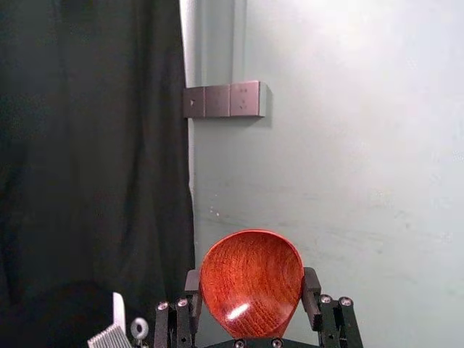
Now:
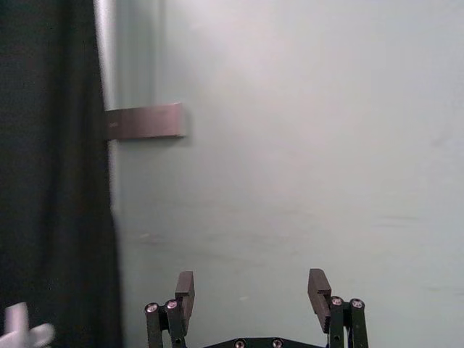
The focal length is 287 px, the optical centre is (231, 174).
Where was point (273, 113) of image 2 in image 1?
[368, 94]
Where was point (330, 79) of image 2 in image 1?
[449, 52]
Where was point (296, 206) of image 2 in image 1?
[385, 202]
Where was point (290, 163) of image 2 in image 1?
[383, 152]
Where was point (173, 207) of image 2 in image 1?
[247, 189]
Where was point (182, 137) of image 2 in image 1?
[260, 117]
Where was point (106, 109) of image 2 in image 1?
[187, 86]
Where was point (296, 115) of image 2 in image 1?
[396, 97]
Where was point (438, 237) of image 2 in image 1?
out of view
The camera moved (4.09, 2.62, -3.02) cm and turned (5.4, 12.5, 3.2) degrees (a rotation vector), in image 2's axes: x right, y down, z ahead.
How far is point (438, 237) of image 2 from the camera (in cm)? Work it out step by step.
Same point in image 1: out of view, so can't triangulate
Depth by eye ≈ 58.0 cm
